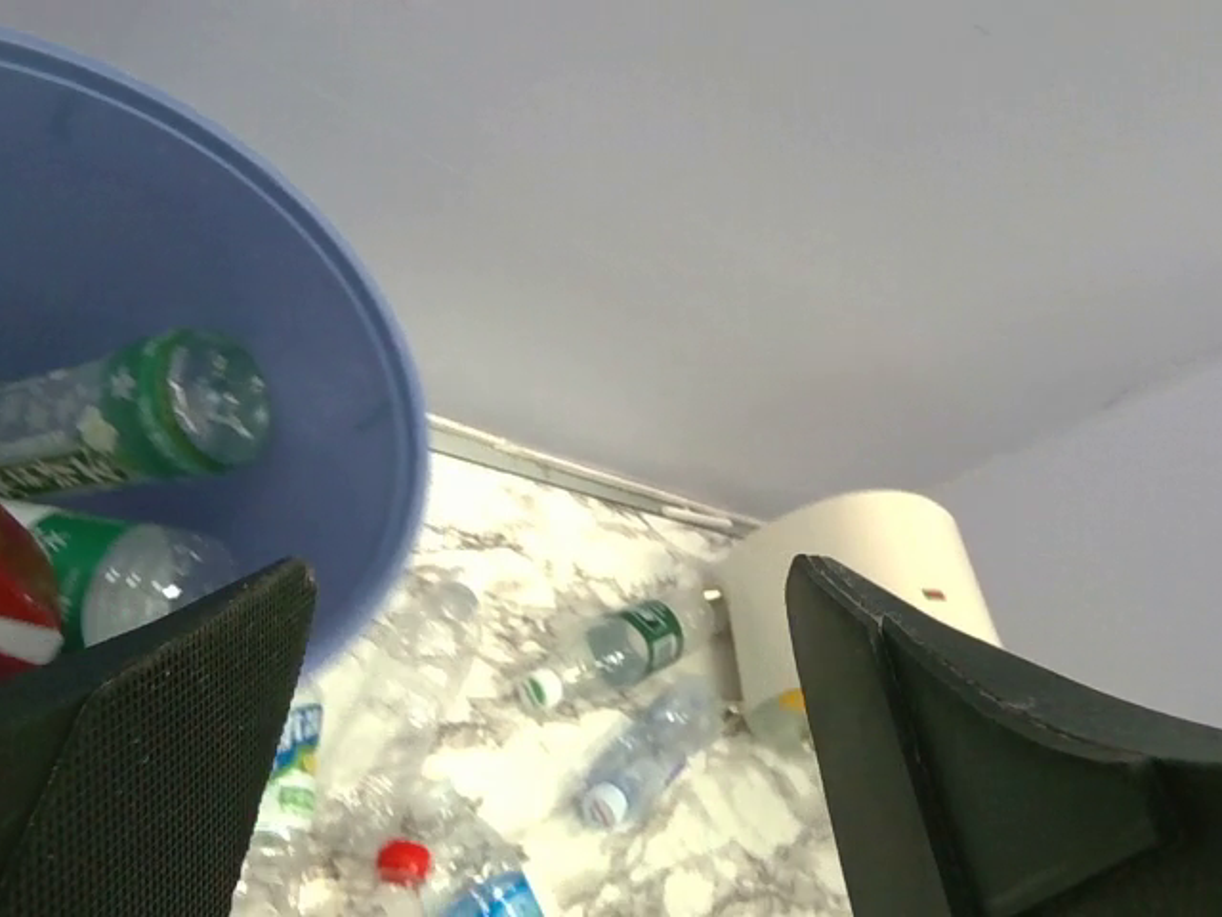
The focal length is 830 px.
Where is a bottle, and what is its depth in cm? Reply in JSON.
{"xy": [149, 415], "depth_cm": 33.4}
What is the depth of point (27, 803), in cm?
7.3
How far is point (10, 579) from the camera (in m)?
0.24
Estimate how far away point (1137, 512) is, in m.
0.90
